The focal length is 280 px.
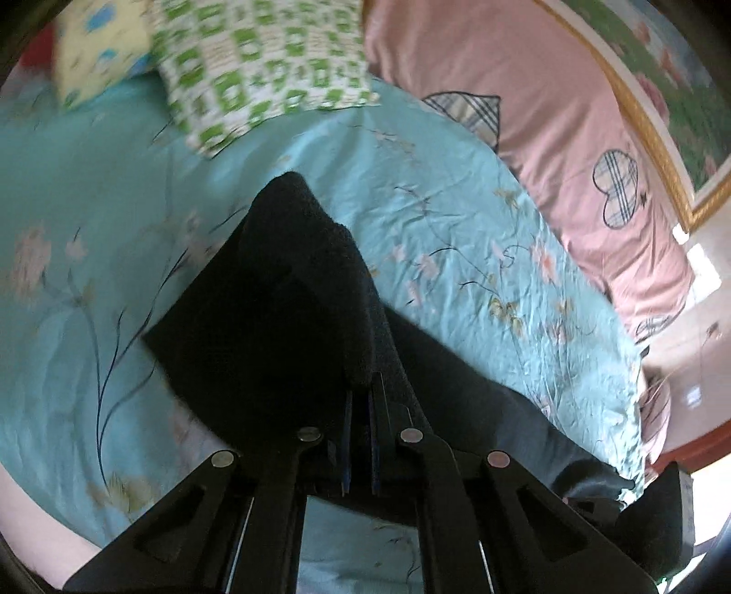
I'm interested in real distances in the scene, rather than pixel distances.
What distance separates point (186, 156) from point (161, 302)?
0.529 feet

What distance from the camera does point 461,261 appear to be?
13.09 inches

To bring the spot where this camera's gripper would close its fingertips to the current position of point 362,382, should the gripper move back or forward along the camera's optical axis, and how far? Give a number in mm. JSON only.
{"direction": "back", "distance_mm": 29}

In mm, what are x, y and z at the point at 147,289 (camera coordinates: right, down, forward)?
(-147, -11, 154)

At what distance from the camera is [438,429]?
0.187 m

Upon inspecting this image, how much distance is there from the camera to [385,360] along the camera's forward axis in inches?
4.86

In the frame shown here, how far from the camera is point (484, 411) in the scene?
21.0cm

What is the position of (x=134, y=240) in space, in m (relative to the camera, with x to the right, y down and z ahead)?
(-0.172, -0.050, 0.159)

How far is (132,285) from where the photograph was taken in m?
0.148

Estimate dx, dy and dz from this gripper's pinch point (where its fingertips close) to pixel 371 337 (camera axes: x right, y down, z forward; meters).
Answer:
(0.005, -0.022, -0.018)

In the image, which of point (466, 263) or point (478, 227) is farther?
point (478, 227)

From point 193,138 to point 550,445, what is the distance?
0.514m

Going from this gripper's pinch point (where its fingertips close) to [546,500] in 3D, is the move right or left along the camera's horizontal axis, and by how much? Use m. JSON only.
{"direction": "right", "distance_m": 0.046}

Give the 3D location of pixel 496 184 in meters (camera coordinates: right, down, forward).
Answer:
(0.263, -0.233, 0.458)

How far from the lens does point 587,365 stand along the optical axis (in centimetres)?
39.3

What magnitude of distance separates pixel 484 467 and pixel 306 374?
0.311 feet

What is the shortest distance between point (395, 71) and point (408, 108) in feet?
0.331

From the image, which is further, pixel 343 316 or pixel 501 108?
pixel 501 108

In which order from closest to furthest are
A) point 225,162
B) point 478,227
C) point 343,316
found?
point 343,316
point 225,162
point 478,227

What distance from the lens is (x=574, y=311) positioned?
451 millimetres

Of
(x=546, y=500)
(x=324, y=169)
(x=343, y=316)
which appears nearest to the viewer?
(x=546, y=500)

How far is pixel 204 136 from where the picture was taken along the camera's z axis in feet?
0.740

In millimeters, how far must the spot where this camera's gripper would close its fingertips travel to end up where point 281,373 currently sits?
40

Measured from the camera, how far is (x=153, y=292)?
0.156 m

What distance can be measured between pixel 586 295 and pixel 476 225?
398 mm

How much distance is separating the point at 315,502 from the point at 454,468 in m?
0.135
